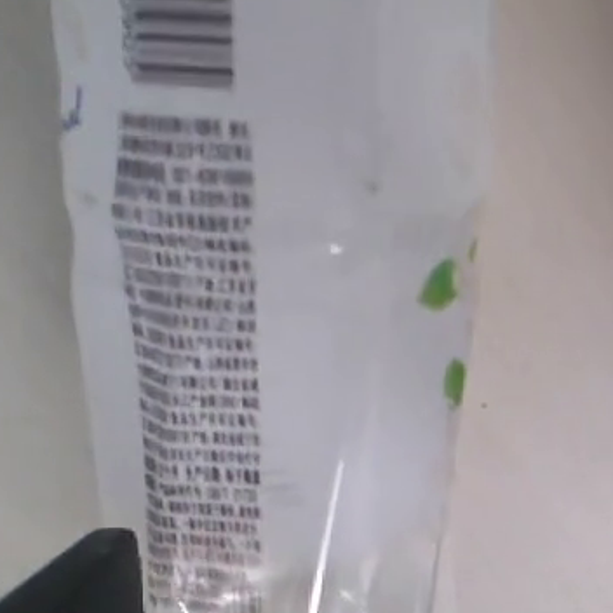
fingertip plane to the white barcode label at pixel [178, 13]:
6 millimeters
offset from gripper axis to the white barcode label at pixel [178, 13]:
Left 24 millimeters and up 74 millimeters
